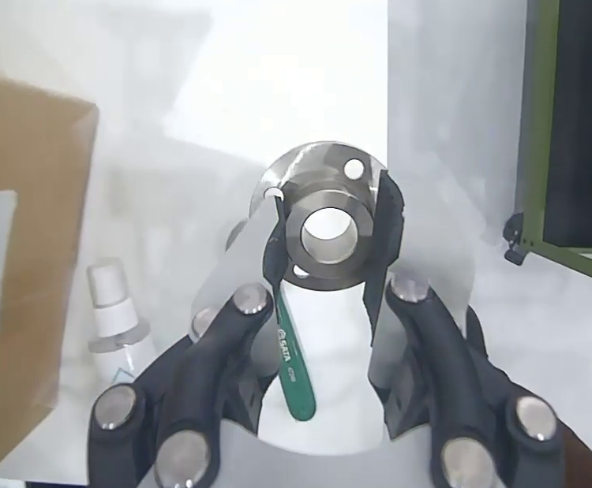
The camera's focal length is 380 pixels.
Measured in 3D, the distance from the steel flange @ [309, 180] to the spot at [46, 217] is 0.19 m.
The straight-line distance between the spot at [370, 404] and the spot at [441, 257] is 0.23 m.
The scene depth at the spot at [370, 404] is 0.29 m.
Taking depth into account, the spot at [337, 120] and the spot at [477, 303] are 0.81 m apart.
From the lens, the steel flange @ [309, 180] is about 0.13 m away.
